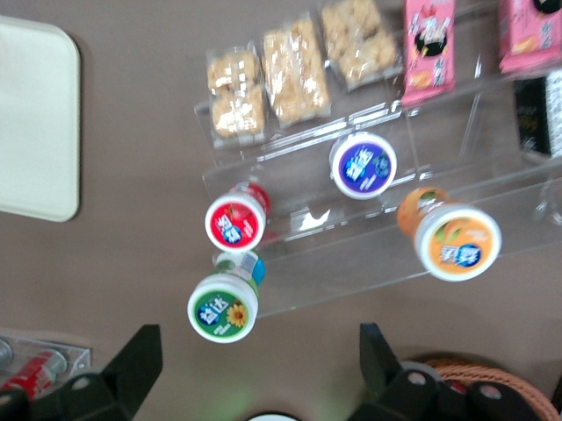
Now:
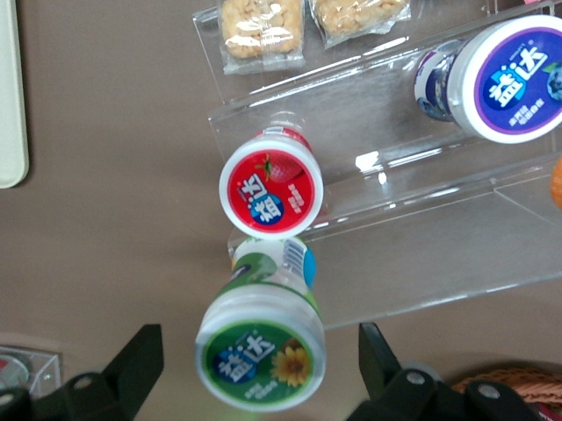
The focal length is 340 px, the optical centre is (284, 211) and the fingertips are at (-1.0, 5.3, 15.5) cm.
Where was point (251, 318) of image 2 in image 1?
[216, 289]
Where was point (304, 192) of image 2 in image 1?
[252, 225]
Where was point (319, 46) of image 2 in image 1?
[277, 127]
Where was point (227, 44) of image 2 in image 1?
[215, 127]
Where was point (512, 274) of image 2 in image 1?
[386, 274]
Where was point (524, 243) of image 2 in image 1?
[390, 255]
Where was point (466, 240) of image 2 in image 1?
[359, 254]
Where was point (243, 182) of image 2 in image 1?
[218, 219]
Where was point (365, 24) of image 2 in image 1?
[303, 116]
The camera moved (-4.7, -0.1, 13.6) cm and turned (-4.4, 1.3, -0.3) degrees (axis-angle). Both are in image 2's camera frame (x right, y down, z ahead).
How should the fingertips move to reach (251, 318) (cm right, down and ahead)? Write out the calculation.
In image 1: (216, 289)
Lens distortion: small
Without the rotation = (216, 289) rotated by (4.4, -1.3, 0.3) degrees = (209, 262)
Shift in y = 262 - 318 = -56 px
Pixels from centre = 262 - 211 = 51 px
Depth = (focal length * move down - pixels from centre * move ahead) / shift = (340 * (-0.1) - 51 * 13.6) / (-56) = (-34 - 693.6) / (-56) = -727.6 / (-56) = 13.0 cm
Right of the camera = (x - centre x) * depth / focal length = (251 - 284) * 13.0 / 340 = -1.3 cm
Down from the camera = (y - centre y) * depth / focal length = (318 - 211) * 13.0 / 340 = 4.1 cm
Offset = (right, down, depth) - fingertips = (-1.3, 4.1, 13.0) - (-1.0, 5.3, 15.5) = (-0.3, -1.2, -2.5) cm
Between the fingers? maybe
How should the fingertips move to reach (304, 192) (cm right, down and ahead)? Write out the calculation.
In image 1: (252, 225)
Lens distortion: small
Without the rotation = (252, 225) rotated by (4.4, -1.3, 0.3) degrees = (244, 199)
Shift in x = 244 - 304 = -60 px
Pixels from centre = 244 - 284 = -40 px
Depth = (focal length * move right - pixels from centre * move ahead) / shift = (340 * (-4.7) - (-40) * 13.6) / (-60) = (-1598 - (-544)) / (-60) = -1054 / (-60) = 17.6 cm
Right of the camera = (x - centre x) * depth / focal length = (304 - 284) * 17.6 / 340 = 1.0 cm
Down from the camera = (y - centre y) * depth / focal length = (192 - 211) * 17.6 / 340 = -1.0 cm
Offset = (right, down, depth) - fingertips = (1.0, -1.0, 17.6) - (-1.0, 5.3, 15.5) = (2.0, -6.3, 2.1) cm
Between the fingers? no
